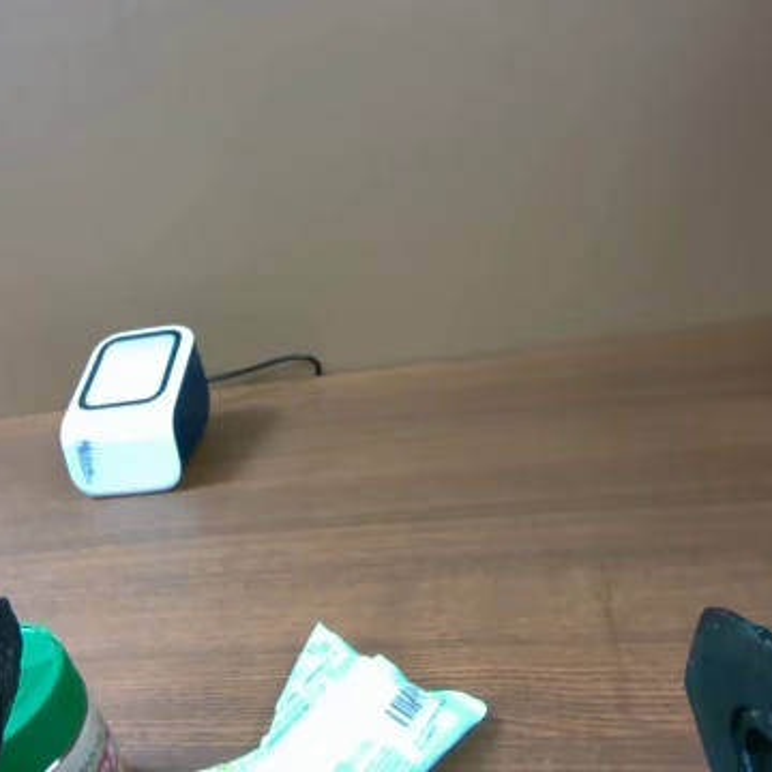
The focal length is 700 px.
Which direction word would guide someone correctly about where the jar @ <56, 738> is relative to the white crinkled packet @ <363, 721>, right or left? left
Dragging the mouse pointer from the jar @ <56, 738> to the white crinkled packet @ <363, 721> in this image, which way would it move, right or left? right
